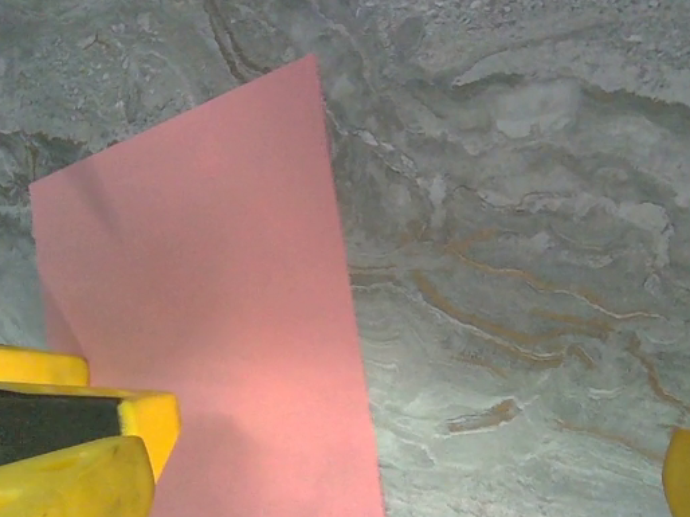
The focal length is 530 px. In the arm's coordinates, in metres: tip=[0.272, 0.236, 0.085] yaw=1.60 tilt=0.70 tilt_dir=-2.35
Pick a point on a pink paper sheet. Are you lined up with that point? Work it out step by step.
Pink paper sheet: pixel (191, 247)
Where the gripper would land if lowered straight down: (527, 389)
Error right in the picture ≈ -0.140 m
Error up in the picture ≈ 0.049 m
Picture right, in the arm's axes = (cos(yaw), sin(yaw)) = (cos(1.60), sin(1.60)) = (-0.029, 1.000)
Picture up, in the arm's axes = (-sin(yaw), cos(yaw)) = (-1.000, -0.029)
Move = error right × picture right + error up × picture up = -0.140 × (-0.029, 1.000) + 0.049 × (-1.000, -0.029) = (-0.045, -0.141) m
Target = tip + move = (0.272, 0.236) + (-0.045, -0.141) = (0.227, 0.095) m
Length of the move = √((-0.045)² + (-0.141)²) = 0.148 m
Lined up (within 0.02 m)? 0.148 ≥ 0.02, so no
